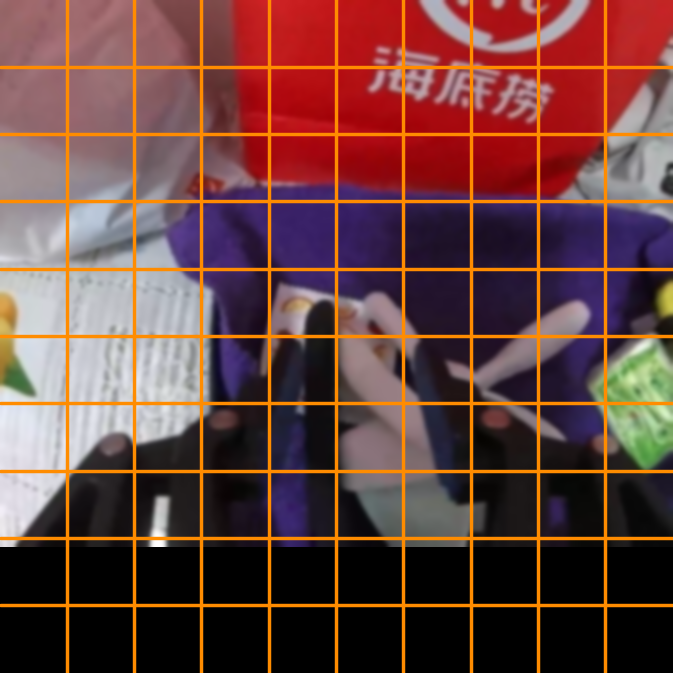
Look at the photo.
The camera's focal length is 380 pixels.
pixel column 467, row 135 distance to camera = 19 cm
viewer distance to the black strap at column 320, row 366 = 15 cm
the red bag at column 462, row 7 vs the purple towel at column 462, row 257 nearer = the red bag
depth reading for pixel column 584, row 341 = 20 cm
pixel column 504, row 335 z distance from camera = 19 cm
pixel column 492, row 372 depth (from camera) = 15 cm
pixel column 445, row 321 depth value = 19 cm
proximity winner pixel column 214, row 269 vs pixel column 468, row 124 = pixel column 214, row 269
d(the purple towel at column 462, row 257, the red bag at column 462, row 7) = 13 cm
